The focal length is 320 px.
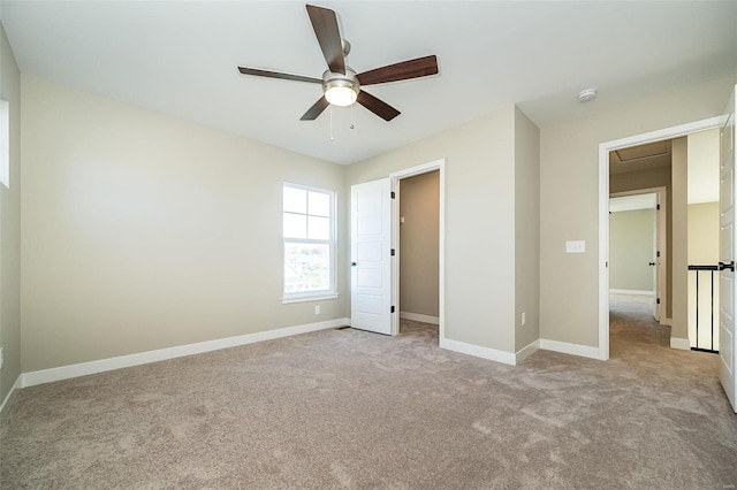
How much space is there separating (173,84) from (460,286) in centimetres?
332

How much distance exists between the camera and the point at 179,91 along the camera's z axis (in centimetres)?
285

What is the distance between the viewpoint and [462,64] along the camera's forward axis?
8.09ft

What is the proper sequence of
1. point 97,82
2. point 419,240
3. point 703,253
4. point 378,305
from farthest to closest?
point 703,253
point 419,240
point 378,305
point 97,82

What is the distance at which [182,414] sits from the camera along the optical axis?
2.10 metres

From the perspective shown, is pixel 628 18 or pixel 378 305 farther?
pixel 378 305

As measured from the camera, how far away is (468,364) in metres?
3.08

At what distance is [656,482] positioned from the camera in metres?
1.45

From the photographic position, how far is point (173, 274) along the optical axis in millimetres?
3330

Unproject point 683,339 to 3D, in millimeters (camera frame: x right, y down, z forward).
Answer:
(3412, 1029, 3506)

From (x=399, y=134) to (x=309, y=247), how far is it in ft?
6.56

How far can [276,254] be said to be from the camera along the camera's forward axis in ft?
13.8

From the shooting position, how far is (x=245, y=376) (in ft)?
9.10

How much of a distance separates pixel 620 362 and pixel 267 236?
402cm

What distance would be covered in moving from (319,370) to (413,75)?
2.48 m

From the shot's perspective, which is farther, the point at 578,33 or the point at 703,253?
the point at 703,253

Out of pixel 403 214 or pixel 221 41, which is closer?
pixel 221 41

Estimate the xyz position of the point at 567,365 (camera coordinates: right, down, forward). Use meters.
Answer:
(1.86, 1.13, 3.04)

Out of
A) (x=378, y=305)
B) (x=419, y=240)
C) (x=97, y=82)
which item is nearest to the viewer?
(x=97, y=82)

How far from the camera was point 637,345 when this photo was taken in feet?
12.0

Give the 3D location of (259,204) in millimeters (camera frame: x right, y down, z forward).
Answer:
(-1362, -512, 4051)

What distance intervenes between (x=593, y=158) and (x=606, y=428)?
2.63 m

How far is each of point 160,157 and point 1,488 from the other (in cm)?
274
